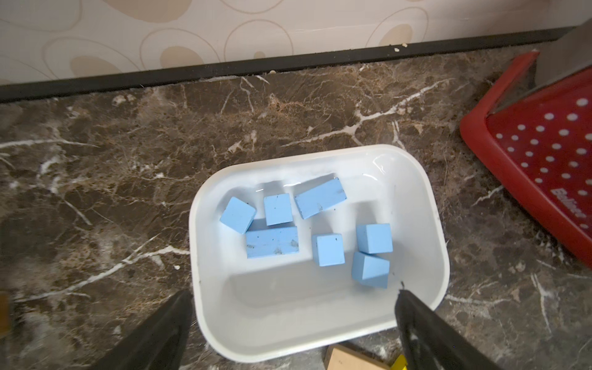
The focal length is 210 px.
Question: Give your best guess for how wide the clamped blue cube at column 375, row 238 is. Measure in millimeters. Reply in plain English.
Answer: Best guess: 39 mm.

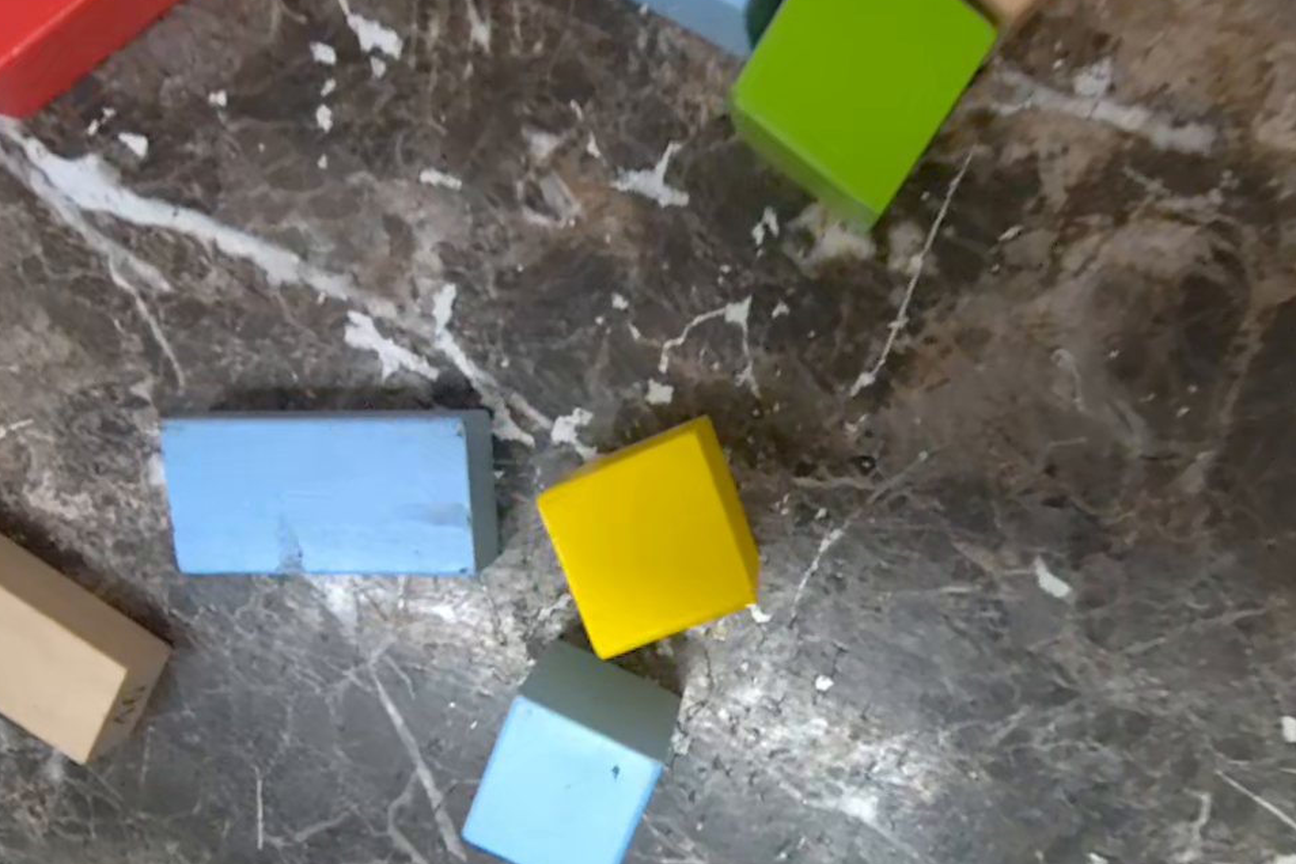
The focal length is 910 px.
Question: Give your best guess for how wide the yellow cube at column 645, row 518 is. Measure in millimeters. Reply in plain English.
Answer: Best guess: 32 mm.

